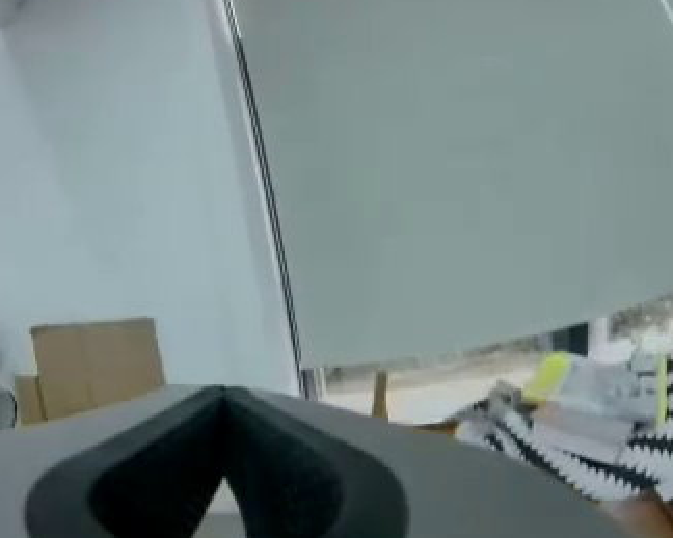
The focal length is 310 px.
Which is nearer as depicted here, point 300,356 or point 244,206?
point 244,206

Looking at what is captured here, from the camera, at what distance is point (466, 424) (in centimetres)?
74.3

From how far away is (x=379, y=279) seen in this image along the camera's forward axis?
0.992 meters

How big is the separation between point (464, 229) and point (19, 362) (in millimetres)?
1930

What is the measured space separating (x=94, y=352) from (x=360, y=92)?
1252mm

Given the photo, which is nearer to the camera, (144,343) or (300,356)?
(144,343)

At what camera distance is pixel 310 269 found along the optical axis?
100.0 cm

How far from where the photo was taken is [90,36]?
0.784 meters

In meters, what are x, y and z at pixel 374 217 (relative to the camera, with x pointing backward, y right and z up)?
(-0.975, 0.118, 0.154)

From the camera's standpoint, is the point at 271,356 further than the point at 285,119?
No

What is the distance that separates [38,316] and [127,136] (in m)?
0.905

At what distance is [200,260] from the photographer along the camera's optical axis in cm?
84.5

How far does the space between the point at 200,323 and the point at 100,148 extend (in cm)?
72.9

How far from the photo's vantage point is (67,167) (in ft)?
2.806

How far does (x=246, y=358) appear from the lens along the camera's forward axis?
83.2 centimetres

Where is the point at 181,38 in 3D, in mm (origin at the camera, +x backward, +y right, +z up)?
(-775, -453, 763)

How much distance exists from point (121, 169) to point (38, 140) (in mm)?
573

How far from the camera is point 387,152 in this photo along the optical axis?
0.951 meters

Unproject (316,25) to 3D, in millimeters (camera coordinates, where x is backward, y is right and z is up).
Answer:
(-911, -11, 820)

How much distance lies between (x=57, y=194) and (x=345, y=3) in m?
1.319

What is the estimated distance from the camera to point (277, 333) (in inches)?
35.59
